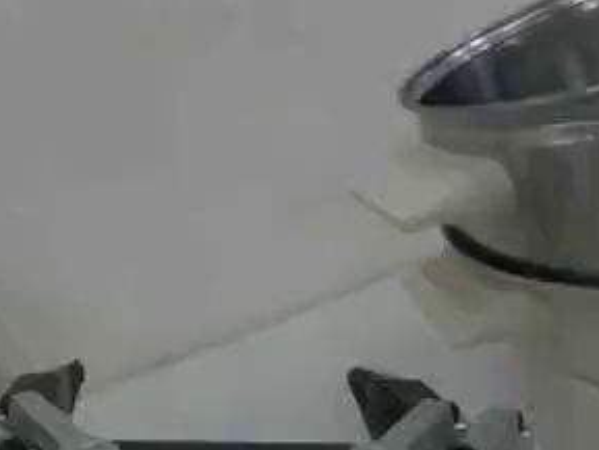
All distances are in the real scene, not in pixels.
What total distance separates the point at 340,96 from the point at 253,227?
0.501 ft

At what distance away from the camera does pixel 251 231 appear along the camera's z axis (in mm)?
692

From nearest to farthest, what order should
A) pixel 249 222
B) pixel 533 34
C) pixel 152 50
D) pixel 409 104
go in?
pixel 409 104 < pixel 533 34 < pixel 152 50 < pixel 249 222

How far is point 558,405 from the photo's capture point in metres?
0.329

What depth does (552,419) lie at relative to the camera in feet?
1.126

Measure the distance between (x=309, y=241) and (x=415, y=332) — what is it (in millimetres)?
153

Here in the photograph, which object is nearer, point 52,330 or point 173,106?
point 173,106

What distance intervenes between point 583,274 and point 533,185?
0.037 meters

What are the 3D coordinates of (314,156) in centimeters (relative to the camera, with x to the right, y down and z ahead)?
(1.1, -6.7, 67.5)

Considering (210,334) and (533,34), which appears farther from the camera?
(210,334)

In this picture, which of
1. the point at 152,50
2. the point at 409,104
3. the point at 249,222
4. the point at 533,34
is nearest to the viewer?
the point at 409,104

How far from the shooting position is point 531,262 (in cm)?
28.5

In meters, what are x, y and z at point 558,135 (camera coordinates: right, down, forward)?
(0.085, -0.030, 0.244)

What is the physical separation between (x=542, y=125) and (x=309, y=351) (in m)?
0.424

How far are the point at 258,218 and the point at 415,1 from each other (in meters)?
0.250

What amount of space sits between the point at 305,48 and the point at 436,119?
37.4 centimetres

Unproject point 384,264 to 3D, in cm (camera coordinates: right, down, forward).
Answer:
(8.1, 3.9, 71.2)

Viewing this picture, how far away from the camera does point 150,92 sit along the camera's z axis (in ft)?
2.107

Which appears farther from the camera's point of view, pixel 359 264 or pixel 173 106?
pixel 359 264

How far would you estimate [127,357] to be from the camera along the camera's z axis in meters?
0.722

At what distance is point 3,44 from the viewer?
24.24 inches

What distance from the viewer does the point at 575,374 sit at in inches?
12.00

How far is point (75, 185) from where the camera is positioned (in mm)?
662
